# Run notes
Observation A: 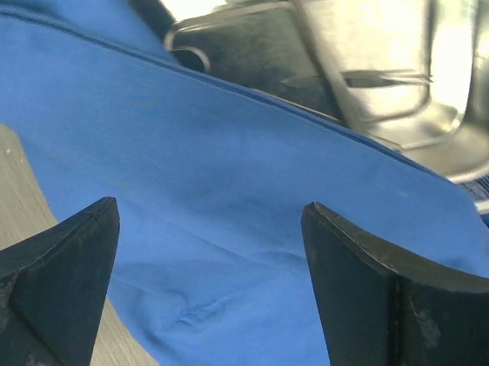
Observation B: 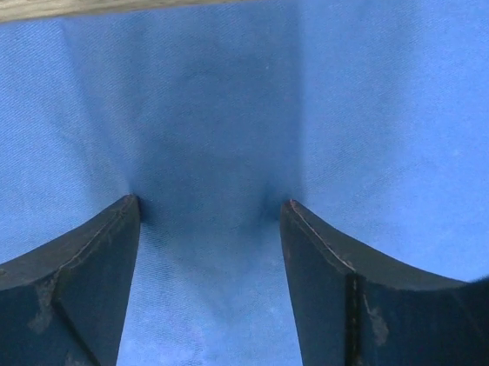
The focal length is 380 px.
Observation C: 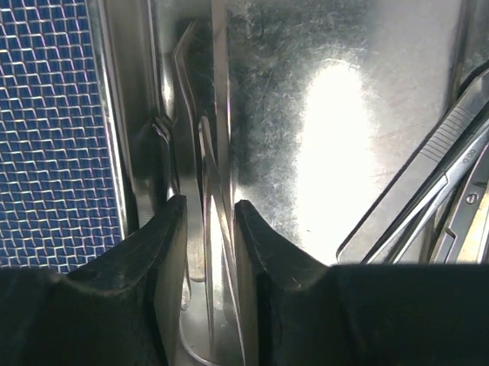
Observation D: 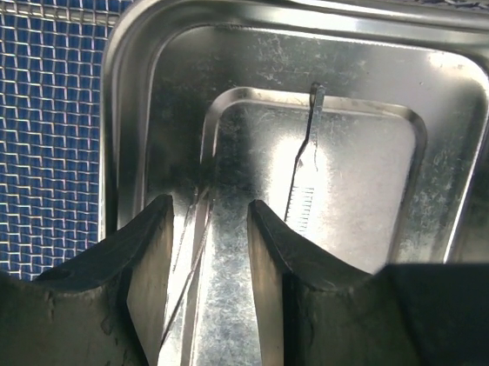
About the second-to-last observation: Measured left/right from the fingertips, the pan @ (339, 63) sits 5 cm to the right.
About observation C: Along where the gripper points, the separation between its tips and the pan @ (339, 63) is 4 cm.
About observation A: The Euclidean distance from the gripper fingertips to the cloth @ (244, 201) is 8 cm.
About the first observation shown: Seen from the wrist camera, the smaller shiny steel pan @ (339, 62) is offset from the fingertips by 9 cm to the right.
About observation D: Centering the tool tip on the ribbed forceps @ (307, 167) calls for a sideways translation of 4 cm to the right.
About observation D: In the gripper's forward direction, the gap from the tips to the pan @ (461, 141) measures 3 cm.
